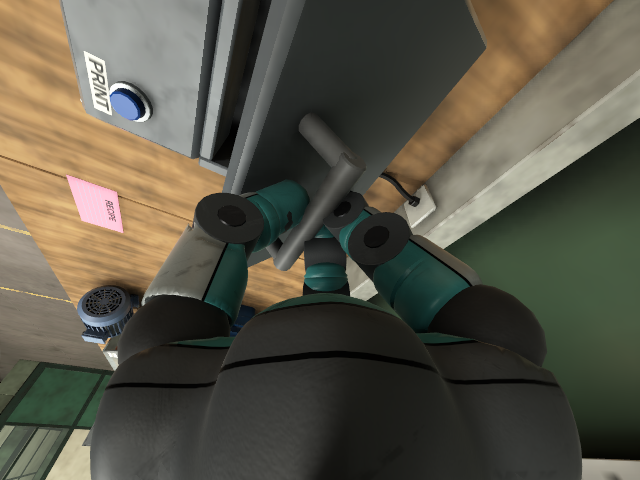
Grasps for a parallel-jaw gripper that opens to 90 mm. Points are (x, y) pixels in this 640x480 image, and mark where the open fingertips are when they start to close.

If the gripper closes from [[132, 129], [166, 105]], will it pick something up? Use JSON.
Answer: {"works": false, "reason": "slips"}

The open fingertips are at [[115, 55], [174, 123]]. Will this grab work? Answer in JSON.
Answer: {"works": false, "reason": "slips"}

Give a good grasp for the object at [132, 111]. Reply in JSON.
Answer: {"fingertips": [[100, 65], [159, 131]]}

